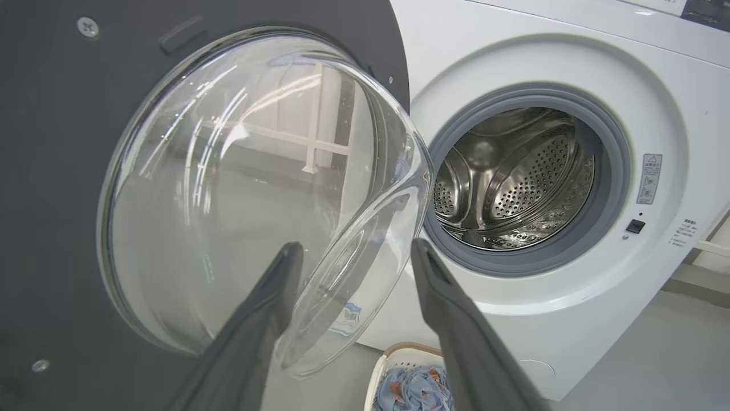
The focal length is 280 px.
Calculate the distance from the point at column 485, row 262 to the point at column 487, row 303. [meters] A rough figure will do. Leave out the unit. 0.09
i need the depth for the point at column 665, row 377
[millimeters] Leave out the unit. 714
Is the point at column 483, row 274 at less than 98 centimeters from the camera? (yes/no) Yes
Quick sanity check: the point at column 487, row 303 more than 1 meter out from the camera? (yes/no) No
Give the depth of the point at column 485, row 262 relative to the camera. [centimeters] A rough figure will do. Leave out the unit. 51
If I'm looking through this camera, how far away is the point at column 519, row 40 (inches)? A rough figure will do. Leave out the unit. 14
